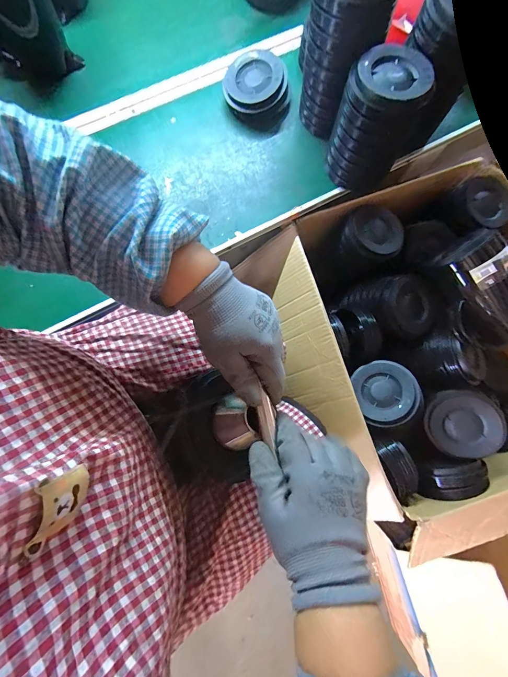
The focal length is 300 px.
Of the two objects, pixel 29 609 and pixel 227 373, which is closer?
pixel 29 609

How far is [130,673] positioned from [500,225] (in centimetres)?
85.6

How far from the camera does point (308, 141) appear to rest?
610mm

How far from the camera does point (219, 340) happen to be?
25.9 centimetres

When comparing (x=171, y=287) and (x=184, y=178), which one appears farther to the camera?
(x=184, y=178)

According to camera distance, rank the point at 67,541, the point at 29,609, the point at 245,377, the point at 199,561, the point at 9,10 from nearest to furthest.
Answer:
the point at 29,609 < the point at 67,541 < the point at 245,377 < the point at 199,561 < the point at 9,10

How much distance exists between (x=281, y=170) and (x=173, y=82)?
11.26 inches

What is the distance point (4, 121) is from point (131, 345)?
25.0 cm

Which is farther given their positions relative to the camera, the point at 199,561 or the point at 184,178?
the point at 184,178

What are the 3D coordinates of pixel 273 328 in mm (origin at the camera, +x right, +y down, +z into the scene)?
(18, -9, 276)

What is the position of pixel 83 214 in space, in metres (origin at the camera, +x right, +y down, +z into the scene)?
(-0.126, -0.092, 0.219)

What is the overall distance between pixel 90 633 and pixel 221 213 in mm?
560

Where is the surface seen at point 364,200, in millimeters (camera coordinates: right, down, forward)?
(226, -283, 606)

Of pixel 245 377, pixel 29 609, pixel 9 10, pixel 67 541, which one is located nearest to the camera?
pixel 29 609

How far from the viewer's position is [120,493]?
0.732 feet

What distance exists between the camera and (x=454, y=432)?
1.736ft

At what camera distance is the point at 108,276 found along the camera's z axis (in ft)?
0.78

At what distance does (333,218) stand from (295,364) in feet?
1.01

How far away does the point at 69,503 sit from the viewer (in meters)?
0.18

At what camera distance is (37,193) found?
199mm

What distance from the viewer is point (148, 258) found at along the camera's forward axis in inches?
8.74

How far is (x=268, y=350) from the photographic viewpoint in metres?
0.27

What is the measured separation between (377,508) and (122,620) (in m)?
0.43
